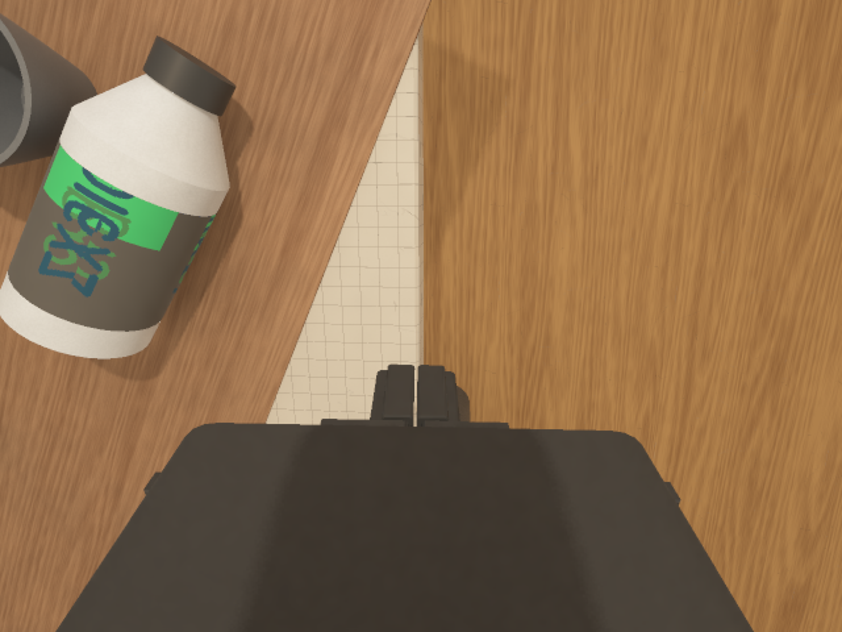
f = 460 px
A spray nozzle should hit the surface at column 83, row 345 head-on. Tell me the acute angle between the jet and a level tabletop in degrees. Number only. 49
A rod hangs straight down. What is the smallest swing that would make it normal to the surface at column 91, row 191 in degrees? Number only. 5
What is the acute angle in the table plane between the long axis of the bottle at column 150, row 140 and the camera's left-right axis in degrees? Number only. 56
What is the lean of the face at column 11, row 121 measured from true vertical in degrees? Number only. 15
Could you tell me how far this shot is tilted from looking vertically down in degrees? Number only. 16
